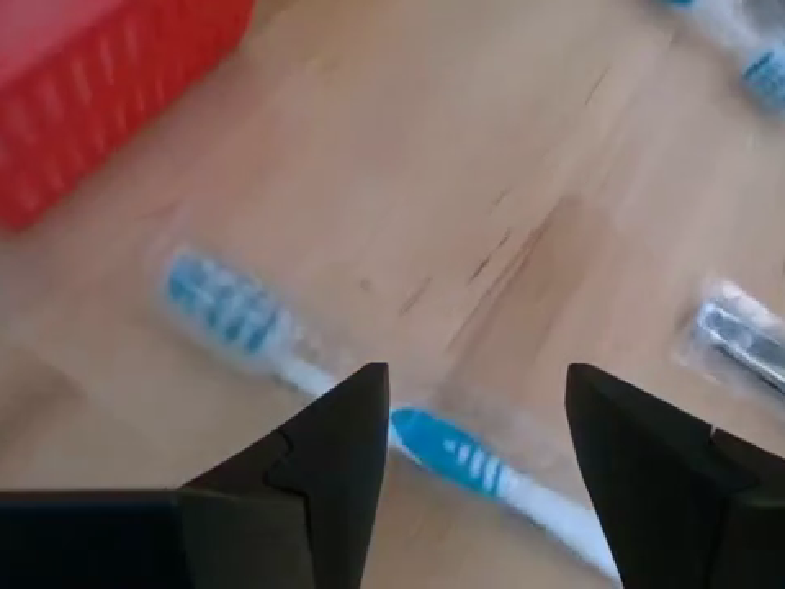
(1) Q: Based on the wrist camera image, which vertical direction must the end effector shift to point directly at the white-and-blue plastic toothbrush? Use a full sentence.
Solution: To point right at the white-and-blue plastic toothbrush, the image-frame shift for the gripper is up.
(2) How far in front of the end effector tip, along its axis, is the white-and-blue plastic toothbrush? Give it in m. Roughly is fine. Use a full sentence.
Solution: In the gripper's forward direction, the gap from the tips to the white-and-blue plastic toothbrush measures 0.02 m.
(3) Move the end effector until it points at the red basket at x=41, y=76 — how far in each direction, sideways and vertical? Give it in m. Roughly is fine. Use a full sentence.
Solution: In the wrist camera view, aligning the jaws with the red basket takes a move of 0.08 m to the left and 0.06 m up.
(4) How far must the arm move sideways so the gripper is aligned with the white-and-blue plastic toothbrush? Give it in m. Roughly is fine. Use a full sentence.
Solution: The side offset from the fingertips to the white-and-blue plastic toothbrush works out to 0.06 m to the left.
